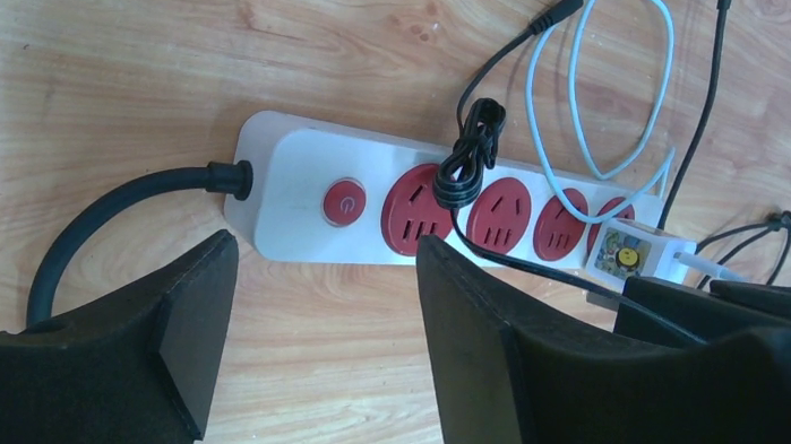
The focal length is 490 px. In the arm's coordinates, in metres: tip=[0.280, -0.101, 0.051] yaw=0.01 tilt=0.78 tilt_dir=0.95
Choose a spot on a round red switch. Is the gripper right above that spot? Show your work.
Round red switch: at (343, 206)
Going straight down, the gripper lands at: (306, 223)
Offset right in the picture ≈ 0.013 m
Offset up in the picture ≈ 0.004 m
Picture right, in the arm's axes = (cos(yaw), sin(yaw)) = (cos(0.01), sin(0.01)) = (1.000, 0.010)
Picture up, in the arm's axes = (-sin(yaw), cos(yaw)) = (-0.010, 1.000)
Move = offset right × picture right + offset up × picture up = 0.013 × (1.000, 0.010) + 0.004 × (-0.010, 1.000) = (0.013, 0.004) m
New position = tip + move = (0.280, -0.101) + (0.013, 0.004) = (0.293, -0.097) m
Distance to move = √(0.013² + 0.004²) = 0.014 m
Lined up (within 0.02 m)? 0.014 < 0.02, so yes
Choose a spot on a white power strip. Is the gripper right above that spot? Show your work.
White power strip: at (306, 153)
Going straight down, the gripper lands at: (306, 223)
Offset right in the picture ≈ 0.000 m
Offset up in the picture ≈ 0.024 m
Picture right, in the arm's axes = (cos(yaw), sin(yaw)) = (cos(0.01), sin(0.01)) = (1.000, 0.010)
Picture up, in the arm's axes = (-sin(yaw), cos(yaw)) = (-0.010, 1.000)
Move = offset right × picture right + offset up × picture up = 0.000 × (1.000, 0.010) + 0.024 × (-0.010, 1.000) = (0.000, 0.024) m
New position = tip + move = (0.280, -0.101) + (0.000, 0.024) = (0.280, -0.077) m
Distance to move = √(0.000² + 0.024²) = 0.024 m
Lined up (within 0.02 m)? 0.024 ≥ 0.02, so no
